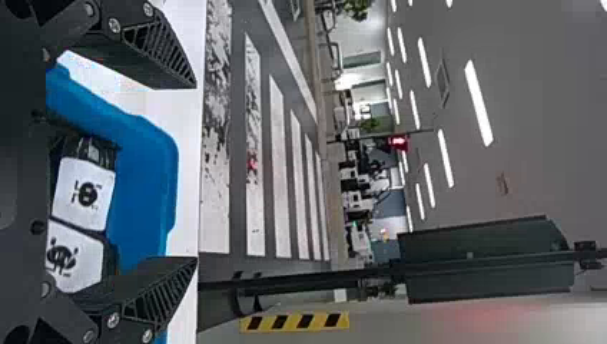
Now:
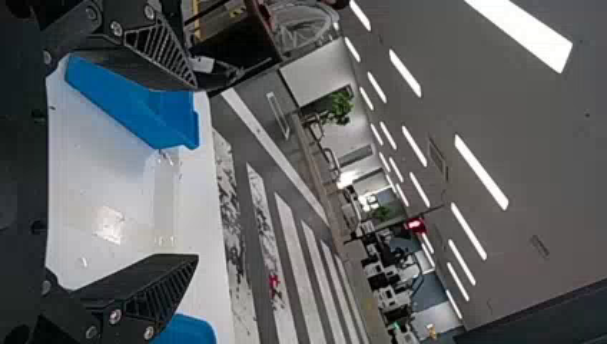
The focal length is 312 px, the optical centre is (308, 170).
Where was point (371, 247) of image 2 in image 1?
[352, 153]
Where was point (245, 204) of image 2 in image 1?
[237, 77]
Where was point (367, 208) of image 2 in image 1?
[358, 117]
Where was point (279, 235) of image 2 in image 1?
[266, 119]
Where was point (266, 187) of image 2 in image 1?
[263, 66]
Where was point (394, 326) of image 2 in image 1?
[352, 224]
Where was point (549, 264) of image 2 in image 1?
[503, 202]
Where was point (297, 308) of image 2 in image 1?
[268, 188]
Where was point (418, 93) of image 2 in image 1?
[448, 3]
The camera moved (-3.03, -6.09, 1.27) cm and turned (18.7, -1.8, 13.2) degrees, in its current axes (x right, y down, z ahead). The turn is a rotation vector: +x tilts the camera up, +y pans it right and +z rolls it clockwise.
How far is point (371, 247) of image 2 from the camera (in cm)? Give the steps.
Match in image 1: (352, 153)
Lens distortion: small
Corrected for the turn = (352, 153) rotated by (-18.7, 1.8, -13.2) degrees = (370, 245)
Parallax in y = 245 - 247 = -2 px, too small to triangulate
Depth: about 932.8 cm
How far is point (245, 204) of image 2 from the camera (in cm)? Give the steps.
Match in image 1: (237, 77)
Lens distortion: small
Corrected for the turn = (237, 77) rotated by (-18.7, 1.8, -13.2) degrees = (242, 197)
Parallax in y = 197 - 204 = -7 px, too small to triangulate
Depth: about 298.3 cm
